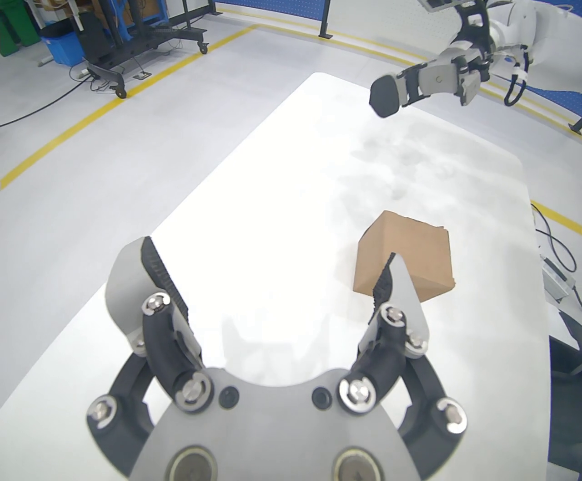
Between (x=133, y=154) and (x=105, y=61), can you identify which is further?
(x=105, y=61)

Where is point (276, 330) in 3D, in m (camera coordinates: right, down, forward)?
(-0.003, 0.102, 0.259)

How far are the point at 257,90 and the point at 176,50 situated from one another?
3.708ft

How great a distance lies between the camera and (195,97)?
161.1 cm

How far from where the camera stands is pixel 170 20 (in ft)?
7.178

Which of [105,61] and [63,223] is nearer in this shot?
[63,223]

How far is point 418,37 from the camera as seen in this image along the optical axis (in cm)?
206.6

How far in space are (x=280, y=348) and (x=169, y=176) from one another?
4.017 feet

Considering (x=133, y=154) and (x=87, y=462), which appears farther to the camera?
(x=133, y=154)

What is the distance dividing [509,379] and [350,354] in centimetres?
22.1

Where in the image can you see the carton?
(404, 255)

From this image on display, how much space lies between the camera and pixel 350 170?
1.344 ft

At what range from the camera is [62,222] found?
1008 mm

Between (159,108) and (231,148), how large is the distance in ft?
2.304

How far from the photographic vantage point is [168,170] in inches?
47.85

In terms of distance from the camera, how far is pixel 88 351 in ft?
0.742

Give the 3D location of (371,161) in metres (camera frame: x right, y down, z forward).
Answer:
(0.186, -0.165, 0.429)

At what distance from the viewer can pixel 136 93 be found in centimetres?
159.6
